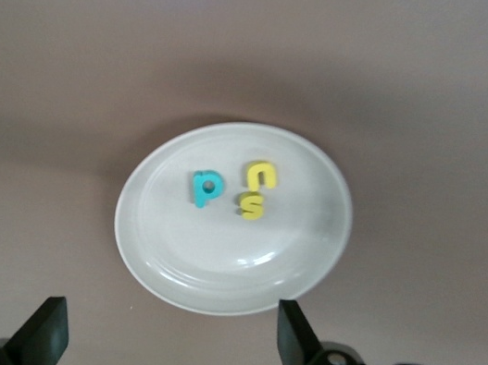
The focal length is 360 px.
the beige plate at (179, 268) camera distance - 0.347 metres
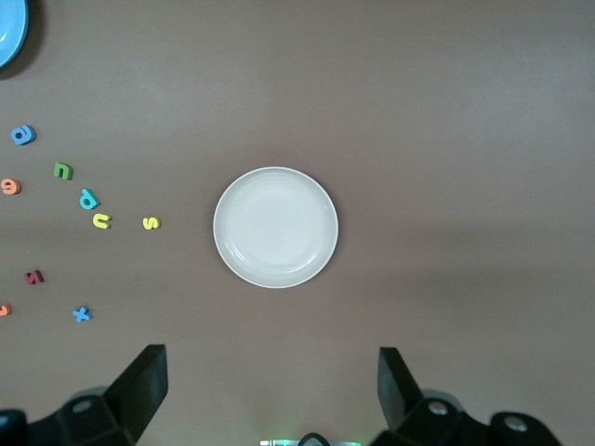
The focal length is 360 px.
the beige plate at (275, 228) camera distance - 0.593 metres
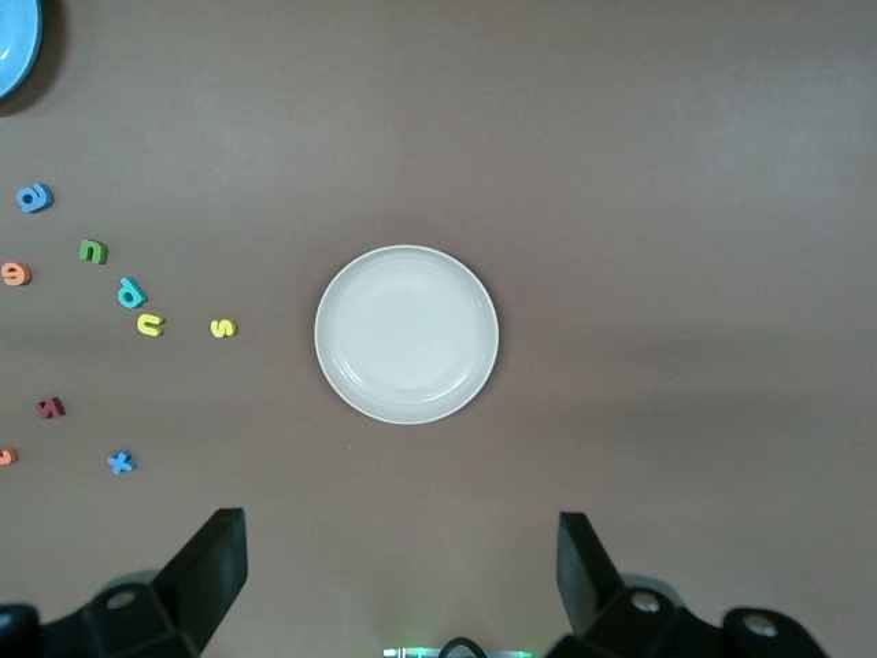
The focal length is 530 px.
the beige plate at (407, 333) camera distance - 0.593 metres
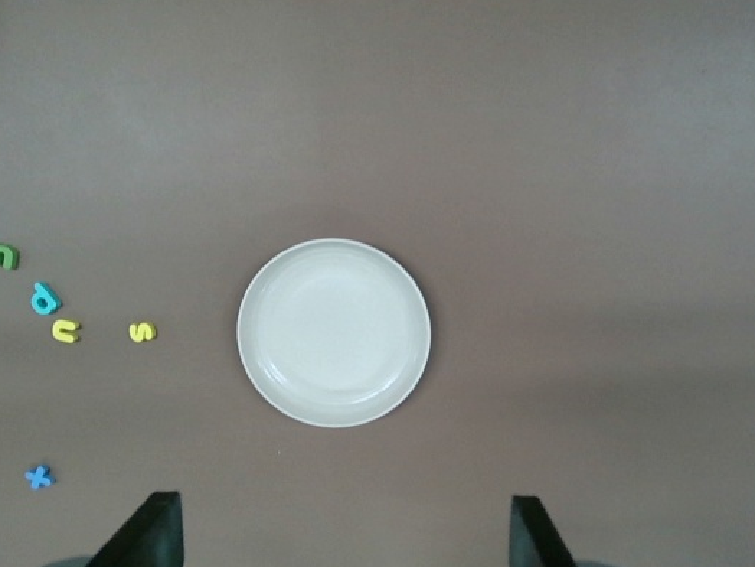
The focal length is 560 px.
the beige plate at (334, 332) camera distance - 0.592 metres
